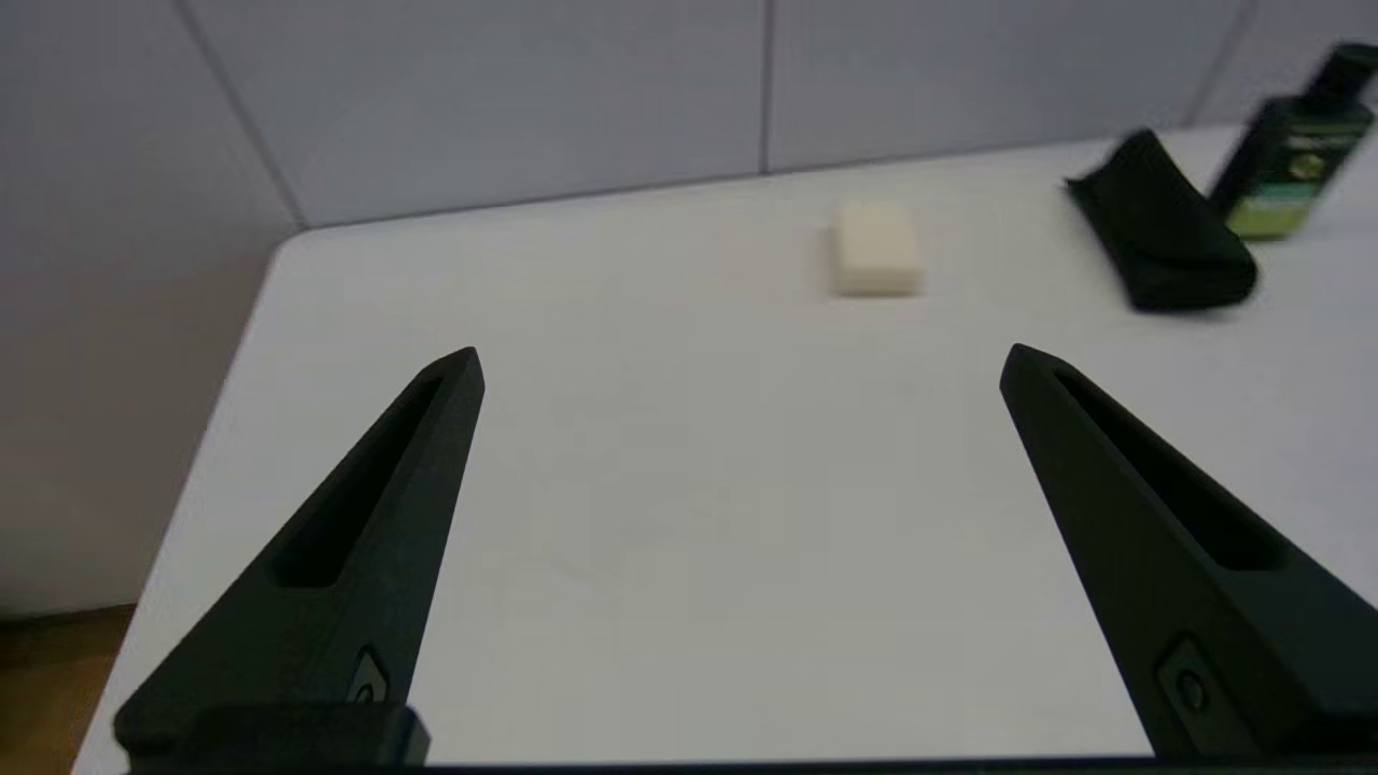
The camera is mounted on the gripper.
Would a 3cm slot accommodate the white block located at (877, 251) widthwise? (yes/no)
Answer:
No
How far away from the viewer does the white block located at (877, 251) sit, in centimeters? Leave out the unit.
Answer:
50.0
